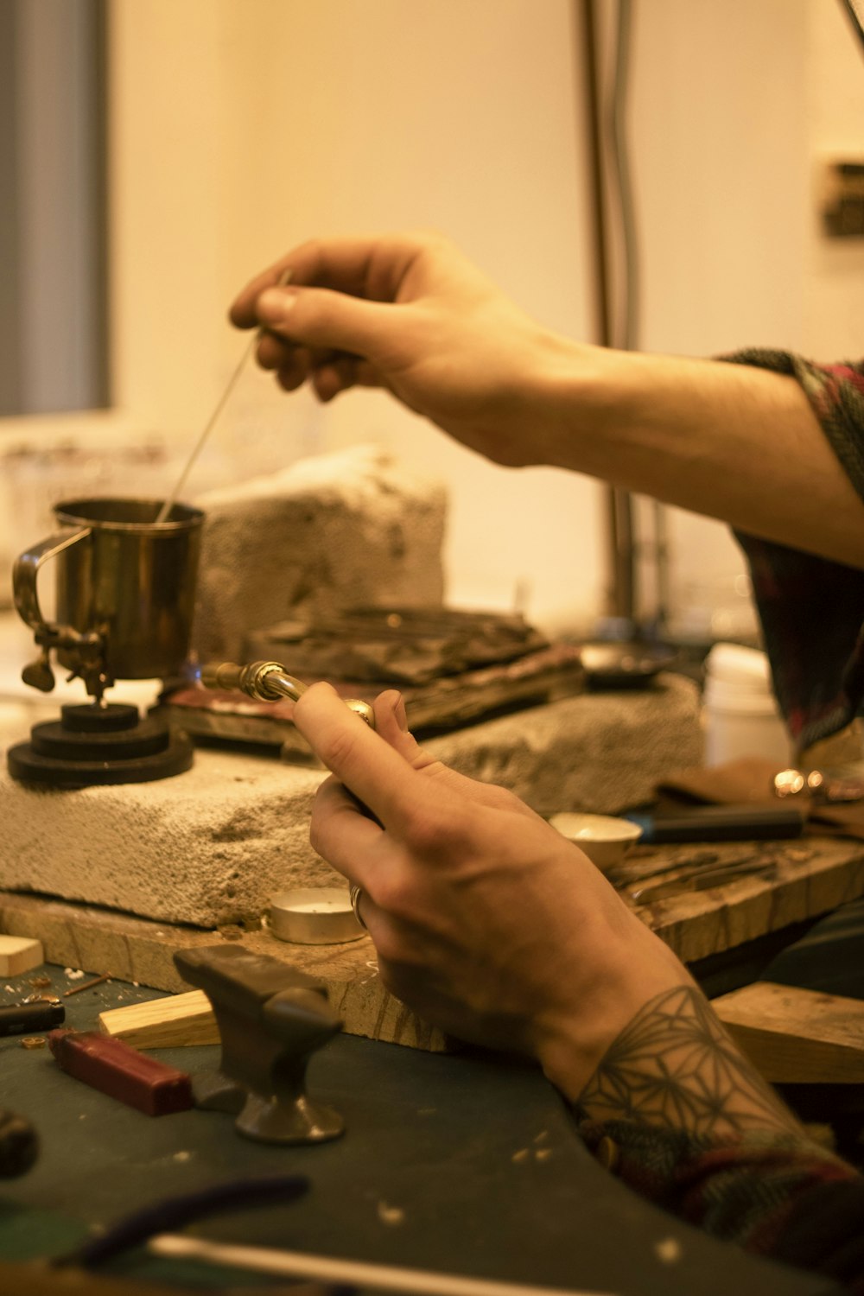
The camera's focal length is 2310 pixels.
(1) Identify whichever of the thin metal wire and the wooden stick seen at <163, 1021> lies farther from the camera.
Solution: the thin metal wire
(2) Identify whichever of the silver metal cup seen at <114, 591> and the soldering torch lies farther from the camera.
Solution: the silver metal cup
(3) Identify whichever of the surface at <447, 381> and the soldering block seen at <315, 547> lies farther from the camera.
Solution: the soldering block seen at <315, 547>
(4) For this image, determine the depth of the surface at <58, 946>.
Solution: 1.14 meters
(5) I'd like to know the distance between the thin metal wire seen at <214, 417> and the soldering block seen at <315, 547>.
Solution: 0.15 meters
(6) Depth to the surface at <47, 952>, please.
Solution: 1.14 meters
(7) What distance is the surface at <810, 428> from the camera at?
Solution: 1.25 meters
(8) Between the silver metal cup seen at <114, 591> and the soldering torch seen at <269, 684>, what's the distance?
Solution: 0.20 meters
